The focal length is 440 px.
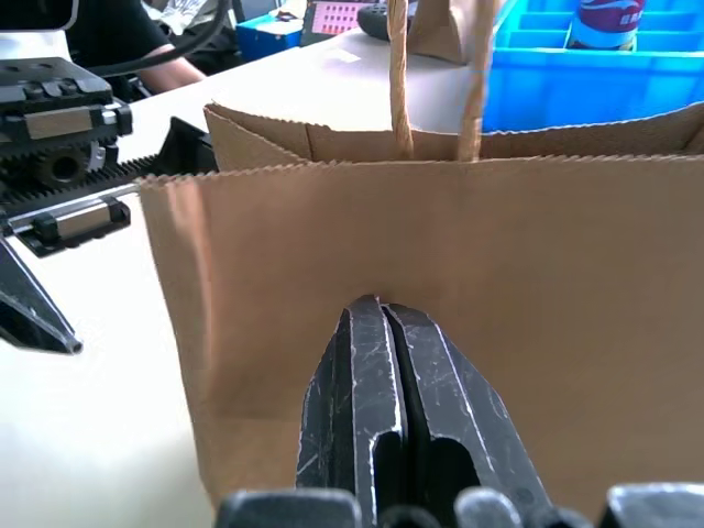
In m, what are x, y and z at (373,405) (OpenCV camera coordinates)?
(0.004, 0.020, 0.061)

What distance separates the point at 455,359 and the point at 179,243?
2.35 inches

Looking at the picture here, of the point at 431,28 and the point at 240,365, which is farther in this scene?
the point at 431,28

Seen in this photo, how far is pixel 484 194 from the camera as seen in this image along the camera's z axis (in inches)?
3.49

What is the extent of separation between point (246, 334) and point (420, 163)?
0.185ft

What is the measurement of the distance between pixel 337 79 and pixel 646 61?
35.5cm

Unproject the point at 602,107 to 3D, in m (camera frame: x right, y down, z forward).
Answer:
(0.210, -0.128, 0.352)

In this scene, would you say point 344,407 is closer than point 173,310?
Yes

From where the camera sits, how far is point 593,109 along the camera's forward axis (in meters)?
0.356

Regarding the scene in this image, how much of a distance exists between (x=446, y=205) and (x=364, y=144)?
0.033m

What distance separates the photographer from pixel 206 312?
9.9cm

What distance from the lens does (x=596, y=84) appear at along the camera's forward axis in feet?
1.124

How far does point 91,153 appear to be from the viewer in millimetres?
155

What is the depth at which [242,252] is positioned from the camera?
0.315 feet

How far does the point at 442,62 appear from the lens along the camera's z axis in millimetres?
562

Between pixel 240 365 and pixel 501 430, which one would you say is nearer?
pixel 501 430

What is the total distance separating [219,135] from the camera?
0.128 meters

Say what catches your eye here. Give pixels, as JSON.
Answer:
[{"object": "paper bag", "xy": [550, 276]}]
